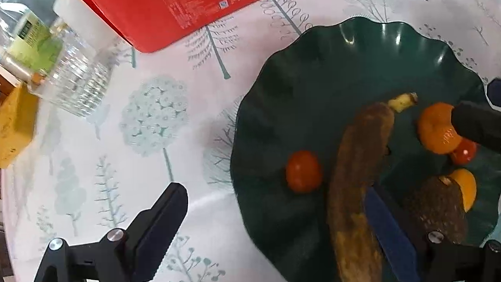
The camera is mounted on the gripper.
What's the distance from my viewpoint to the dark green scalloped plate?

19.7 centimeters.

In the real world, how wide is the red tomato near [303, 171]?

2.5 centimeters.

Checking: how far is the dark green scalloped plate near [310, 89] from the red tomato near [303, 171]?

7.2 centimeters.

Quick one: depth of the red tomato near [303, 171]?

15.9 centimeters.

